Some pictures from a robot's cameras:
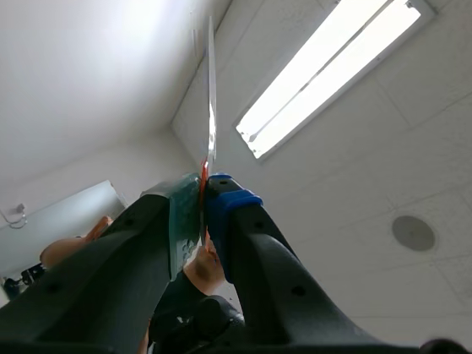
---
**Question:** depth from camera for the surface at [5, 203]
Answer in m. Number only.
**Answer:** 2.07

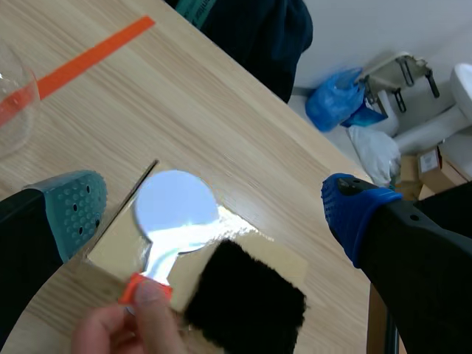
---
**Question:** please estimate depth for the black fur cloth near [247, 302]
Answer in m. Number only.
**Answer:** 0.22

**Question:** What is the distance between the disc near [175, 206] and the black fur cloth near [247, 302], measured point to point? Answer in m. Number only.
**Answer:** 0.09

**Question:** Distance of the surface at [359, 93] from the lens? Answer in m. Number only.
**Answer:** 1.77

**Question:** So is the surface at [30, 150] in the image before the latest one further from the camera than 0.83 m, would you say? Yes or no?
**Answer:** yes

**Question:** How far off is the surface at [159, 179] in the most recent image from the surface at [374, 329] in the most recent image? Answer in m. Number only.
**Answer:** 0.42

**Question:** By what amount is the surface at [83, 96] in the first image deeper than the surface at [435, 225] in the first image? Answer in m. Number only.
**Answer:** 0.26

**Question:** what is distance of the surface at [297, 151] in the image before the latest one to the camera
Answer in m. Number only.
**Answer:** 1.79

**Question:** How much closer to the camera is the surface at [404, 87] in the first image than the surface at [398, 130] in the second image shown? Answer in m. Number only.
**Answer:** 0.93

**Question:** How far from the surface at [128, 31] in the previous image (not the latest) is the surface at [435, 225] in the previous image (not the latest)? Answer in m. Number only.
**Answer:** 1.57

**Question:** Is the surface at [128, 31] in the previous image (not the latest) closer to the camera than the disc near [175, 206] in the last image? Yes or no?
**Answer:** no

